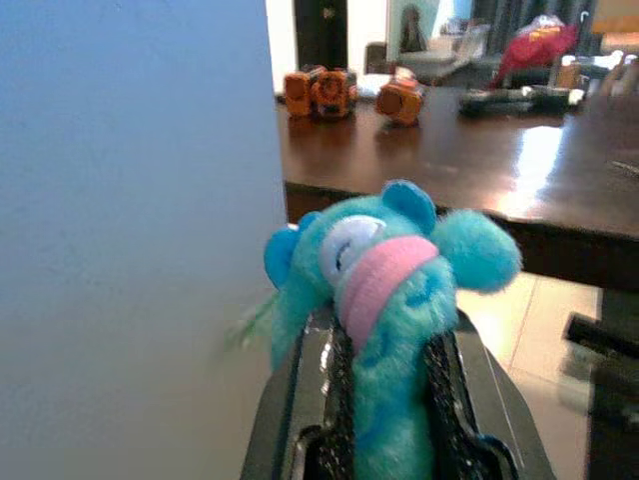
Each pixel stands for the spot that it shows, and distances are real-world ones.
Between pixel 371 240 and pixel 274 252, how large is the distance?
4.6 centimetres

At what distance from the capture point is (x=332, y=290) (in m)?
0.10

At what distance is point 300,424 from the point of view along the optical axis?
0.219 feet

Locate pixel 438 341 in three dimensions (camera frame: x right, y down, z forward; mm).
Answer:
(23, 20, 81)

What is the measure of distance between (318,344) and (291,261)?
1.76 inches

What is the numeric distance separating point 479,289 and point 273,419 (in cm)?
5.5

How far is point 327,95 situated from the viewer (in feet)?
2.77

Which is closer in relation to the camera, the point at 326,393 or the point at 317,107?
the point at 326,393

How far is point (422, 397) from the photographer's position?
8.0 centimetres

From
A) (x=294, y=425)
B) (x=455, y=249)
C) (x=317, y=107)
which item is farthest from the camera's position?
(x=317, y=107)

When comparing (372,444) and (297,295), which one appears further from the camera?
(297,295)

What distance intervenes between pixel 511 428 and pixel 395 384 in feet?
0.07

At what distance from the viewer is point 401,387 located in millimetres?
79

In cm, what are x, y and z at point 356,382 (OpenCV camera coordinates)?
(0.7, 2.9, 8.2)

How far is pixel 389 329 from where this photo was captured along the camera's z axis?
8.1 cm

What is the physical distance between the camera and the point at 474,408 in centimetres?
6.7

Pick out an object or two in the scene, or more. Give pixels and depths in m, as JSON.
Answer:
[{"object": "blue plush keychain", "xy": [385, 300], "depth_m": 0.083}]

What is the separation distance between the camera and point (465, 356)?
0.255 ft
